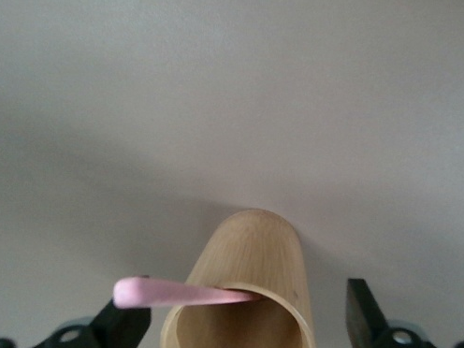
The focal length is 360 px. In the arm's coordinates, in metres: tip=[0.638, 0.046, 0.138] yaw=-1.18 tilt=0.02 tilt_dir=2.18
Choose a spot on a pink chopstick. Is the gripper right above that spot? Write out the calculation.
Pink chopstick: pixel (181, 292)
Where the gripper would land: (261, 223)
Offset right in the image ≈ -0.021 m
Offset up in the image ≈ 0.017 m (measured parallel to the ground, though from here the point appears below the landing spot)
Image right, in the arm's axes = (cos(yaw), sin(yaw)) = (cos(-1.18), sin(-1.18)) = (0.381, -0.925)
Image up, in the arm's axes = (-sin(yaw), cos(yaw)) = (0.925, 0.381)
Move = offset right × image right + offset up × image up = -0.021 × (0.381, -0.925) + 0.017 × (0.925, 0.381) = (0.008, 0.026) m
Goal = tip + move = (0.638, 0.046) + (0.008, 0.026) = (0.646, 0.072) m
Length of the move = √(0.008² + 0.026²) = 0.027 m
Lined up (within 0.02 m)? 0.027 ≥ 0.02, so no
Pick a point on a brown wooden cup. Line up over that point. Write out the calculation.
Brown wooden cup: pixel (245, 310)
Where the gripper would land: (261, 223)
Offset right in the image ≈ -0.015 m
Offset up in the image ≈ -0.075 m
Image right, in the arm's axes = (cos(yaw), sin(yaw)) = (cos(-1.18), sin(-1.18)) = (0.381, -0.925)
Image up, in the arm's axes = (-sin(yaw), cos(yaw)) = (0.925, 0.381)
Move = offset right × image right + offset up × image up = -0.015 × (0.381, -0.925) + (-0.075) × (0.925, 0.381) = (-0.075, -0.015) m
Goal = tip + move = (0.638, 0.046) + (-0.075, -0.015) = (0.563, 0.031) m
Length of the move = √((-0.075)² + (-0.015)²) = 0.076 m
Lined up before moving (within 0.02 m)? 0.076 ≥ 0.02, so no
